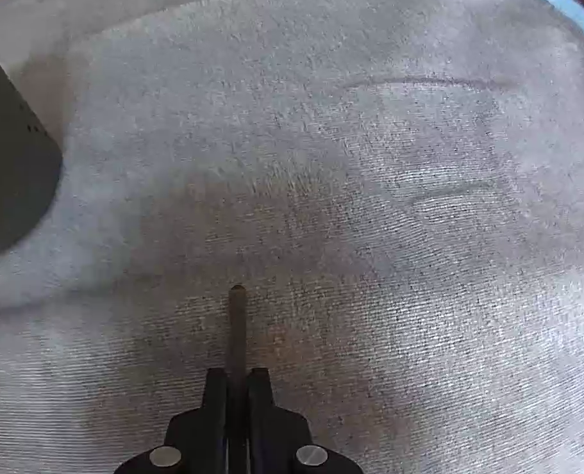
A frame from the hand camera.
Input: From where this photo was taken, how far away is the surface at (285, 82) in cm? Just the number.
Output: 18.3
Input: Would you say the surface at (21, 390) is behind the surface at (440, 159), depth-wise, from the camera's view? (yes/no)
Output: no
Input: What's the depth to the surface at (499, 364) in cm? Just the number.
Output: 12.8
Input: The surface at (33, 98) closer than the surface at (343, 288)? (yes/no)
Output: no
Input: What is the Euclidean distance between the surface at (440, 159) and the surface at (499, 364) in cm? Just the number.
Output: 8.9
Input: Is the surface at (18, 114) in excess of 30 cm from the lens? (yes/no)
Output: no
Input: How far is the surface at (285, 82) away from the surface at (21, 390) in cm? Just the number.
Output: 18.0
